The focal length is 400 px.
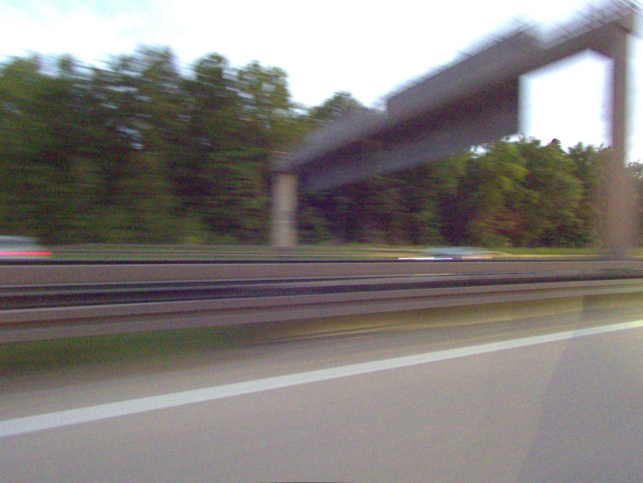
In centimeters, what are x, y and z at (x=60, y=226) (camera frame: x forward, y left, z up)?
(3238, 2185, 120)

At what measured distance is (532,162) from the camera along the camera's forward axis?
64870 millimetres

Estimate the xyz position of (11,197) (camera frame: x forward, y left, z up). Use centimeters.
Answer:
(3134, 2526, 343)

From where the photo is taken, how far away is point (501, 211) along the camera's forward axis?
200ft

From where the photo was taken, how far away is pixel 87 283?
431 centimetres

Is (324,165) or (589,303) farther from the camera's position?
(324,165)

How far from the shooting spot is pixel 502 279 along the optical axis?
840cm

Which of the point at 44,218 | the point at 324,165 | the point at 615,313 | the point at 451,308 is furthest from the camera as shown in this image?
the point at 44,218

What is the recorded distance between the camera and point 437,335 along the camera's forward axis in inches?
257

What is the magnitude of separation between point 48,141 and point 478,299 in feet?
120

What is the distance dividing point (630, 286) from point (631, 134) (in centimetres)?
448

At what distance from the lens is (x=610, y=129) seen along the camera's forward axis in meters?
11.4

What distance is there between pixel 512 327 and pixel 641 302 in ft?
19.3

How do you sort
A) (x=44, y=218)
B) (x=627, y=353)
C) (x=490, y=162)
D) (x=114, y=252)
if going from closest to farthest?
(x=627, y=353) < (x=114, y=252) < (x=44, y=218) < (x=490, y=162)

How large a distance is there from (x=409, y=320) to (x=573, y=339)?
101 inches

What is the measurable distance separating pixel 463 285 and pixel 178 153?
34.0 metres

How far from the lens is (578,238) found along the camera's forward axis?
73.0m

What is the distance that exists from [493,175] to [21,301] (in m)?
62.6

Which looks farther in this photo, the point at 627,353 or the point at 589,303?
the point at 589,303

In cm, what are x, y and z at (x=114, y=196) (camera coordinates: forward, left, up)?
(4090, 2175, 452)

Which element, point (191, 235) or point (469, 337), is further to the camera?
point (191, 235)

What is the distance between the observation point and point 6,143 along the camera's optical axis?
94.3 feet

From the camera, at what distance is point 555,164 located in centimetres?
6520
